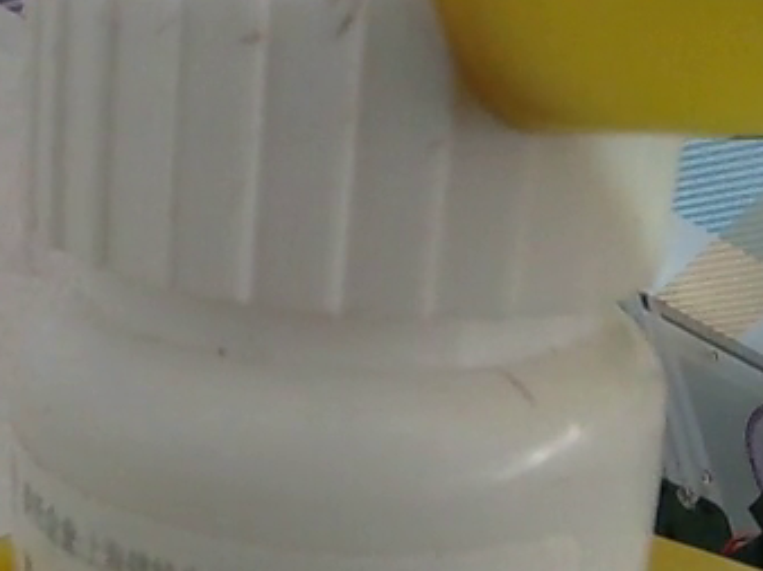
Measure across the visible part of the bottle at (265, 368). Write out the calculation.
Actual size ≈ 4.4 cm
Edge pixels: (21, 361), (662, 380)
Size in the image = √((662 − 21)² + (380 − 361)²) = 641 px
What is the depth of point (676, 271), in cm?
72.2
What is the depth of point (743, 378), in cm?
71.8
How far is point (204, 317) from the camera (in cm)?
5.4
